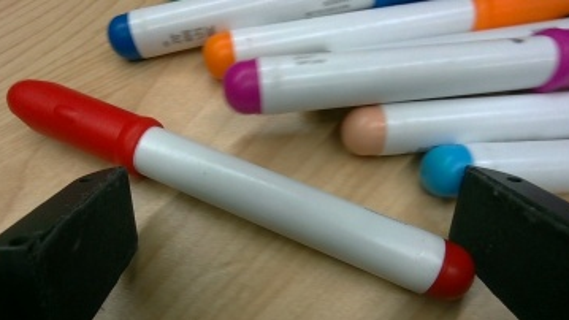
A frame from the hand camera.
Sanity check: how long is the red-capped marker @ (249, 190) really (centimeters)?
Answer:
Approx. 12.6 centimeters
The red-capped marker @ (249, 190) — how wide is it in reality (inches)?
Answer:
Approx. 0.5 inches
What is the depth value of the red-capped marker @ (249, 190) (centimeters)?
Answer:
Approx. 8.7 centimeters
